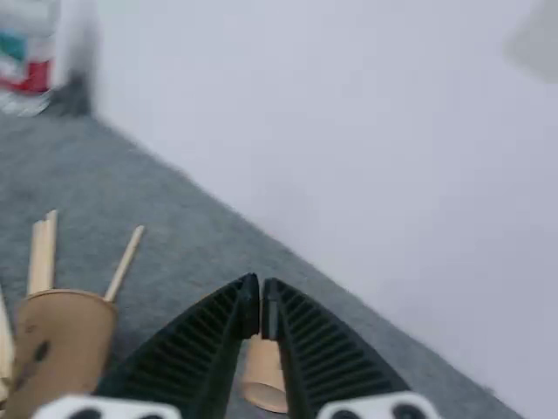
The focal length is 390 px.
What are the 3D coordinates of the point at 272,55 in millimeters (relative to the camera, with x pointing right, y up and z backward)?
(-17, 175, -445)

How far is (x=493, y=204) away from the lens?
0.409 meters

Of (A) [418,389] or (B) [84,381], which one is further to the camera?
(A) [418,389]

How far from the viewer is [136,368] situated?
0.273 feet

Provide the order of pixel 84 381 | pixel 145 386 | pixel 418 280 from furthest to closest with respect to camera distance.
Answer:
pixel 418 280
pixel 84 381
pixel 145 386

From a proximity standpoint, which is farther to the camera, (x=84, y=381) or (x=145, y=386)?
(x=84, y=381)

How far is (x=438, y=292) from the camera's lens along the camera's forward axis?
0.482m

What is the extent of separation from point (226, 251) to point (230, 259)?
0.042 ft

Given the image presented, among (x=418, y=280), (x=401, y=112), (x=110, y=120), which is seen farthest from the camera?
(x=110, y=120)

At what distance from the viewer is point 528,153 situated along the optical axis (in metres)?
0.375

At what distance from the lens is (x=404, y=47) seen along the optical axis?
38.3 cm

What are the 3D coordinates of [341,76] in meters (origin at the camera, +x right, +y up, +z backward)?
(0.058, 0.143, -0.421)

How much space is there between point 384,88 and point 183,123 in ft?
0.913

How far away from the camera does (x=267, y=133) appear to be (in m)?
0.491

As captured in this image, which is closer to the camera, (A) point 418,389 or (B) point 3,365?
(B) point 3,365

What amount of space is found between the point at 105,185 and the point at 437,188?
0.397 m

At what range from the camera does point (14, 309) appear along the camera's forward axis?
13.57 inches

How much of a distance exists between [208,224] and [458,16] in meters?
0.358

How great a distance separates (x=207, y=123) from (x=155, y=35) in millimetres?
125

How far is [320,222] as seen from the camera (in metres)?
0.512

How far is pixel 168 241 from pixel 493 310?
38.8 cm

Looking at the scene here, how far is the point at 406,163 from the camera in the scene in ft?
1.413

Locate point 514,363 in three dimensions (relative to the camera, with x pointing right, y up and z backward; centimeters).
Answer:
(27.5, -18.5, -47.6)
